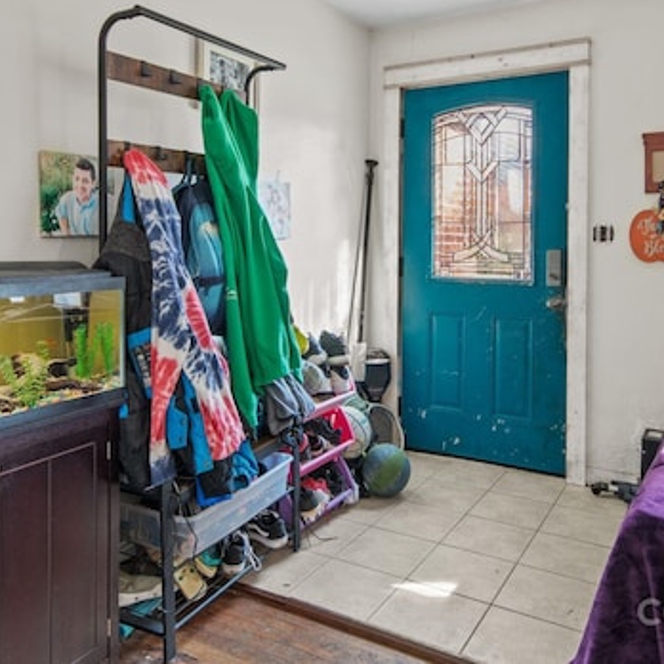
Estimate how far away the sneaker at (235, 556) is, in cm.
237.7
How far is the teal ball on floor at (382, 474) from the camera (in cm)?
319.1
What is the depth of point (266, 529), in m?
2.592
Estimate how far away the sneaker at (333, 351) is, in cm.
328.3
